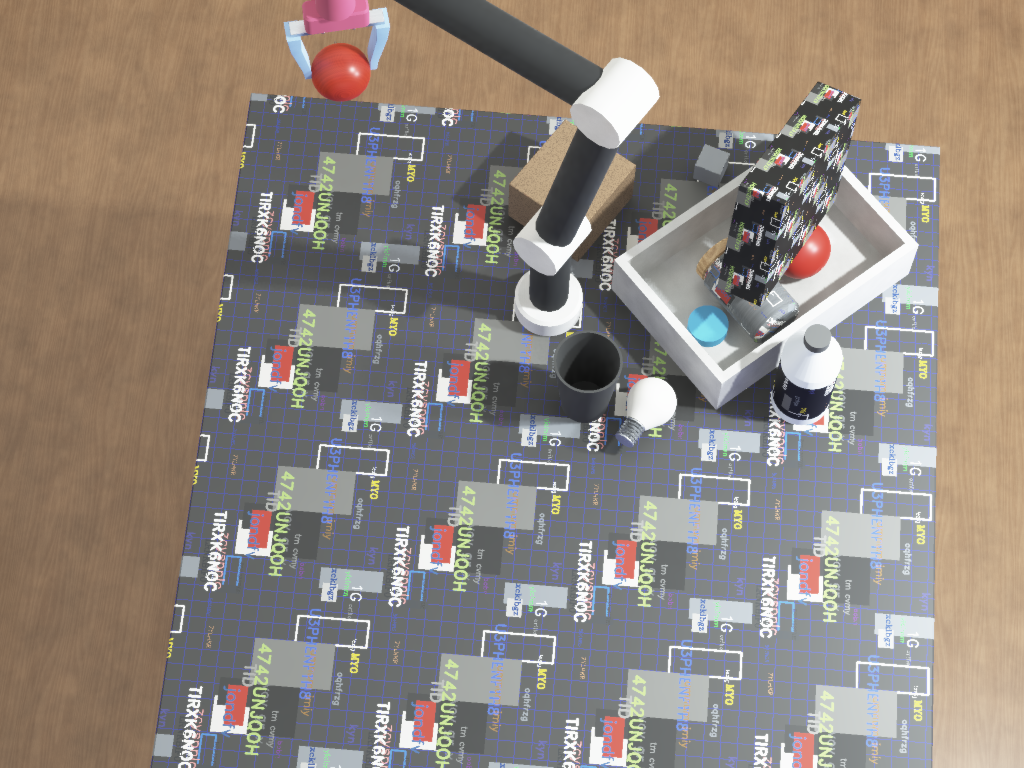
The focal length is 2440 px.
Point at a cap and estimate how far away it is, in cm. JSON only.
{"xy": [708, 325], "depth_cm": 290.0}
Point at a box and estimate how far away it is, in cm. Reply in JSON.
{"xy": [788, 193], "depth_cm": 269.1}
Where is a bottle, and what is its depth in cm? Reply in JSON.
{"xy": [806, 375], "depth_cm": 275.5}
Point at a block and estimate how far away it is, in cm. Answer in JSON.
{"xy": [711, 165], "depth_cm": 297.4}
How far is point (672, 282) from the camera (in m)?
2.94
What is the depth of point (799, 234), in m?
2.82
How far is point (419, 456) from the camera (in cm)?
284.5
